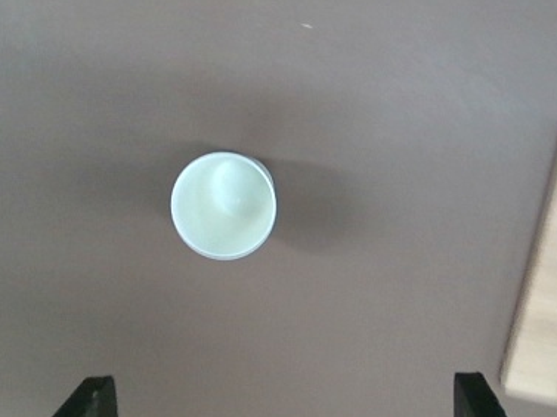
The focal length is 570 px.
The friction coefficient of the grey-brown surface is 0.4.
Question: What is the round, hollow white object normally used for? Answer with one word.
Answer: Drinking

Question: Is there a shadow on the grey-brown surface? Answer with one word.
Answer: Yes

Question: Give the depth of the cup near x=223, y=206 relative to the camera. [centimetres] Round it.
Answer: 48 cm.

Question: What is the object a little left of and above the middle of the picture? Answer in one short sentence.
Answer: It is a white cup.

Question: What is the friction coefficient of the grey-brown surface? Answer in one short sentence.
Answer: The friction coefficient of the grey-brown surface is 0.4.

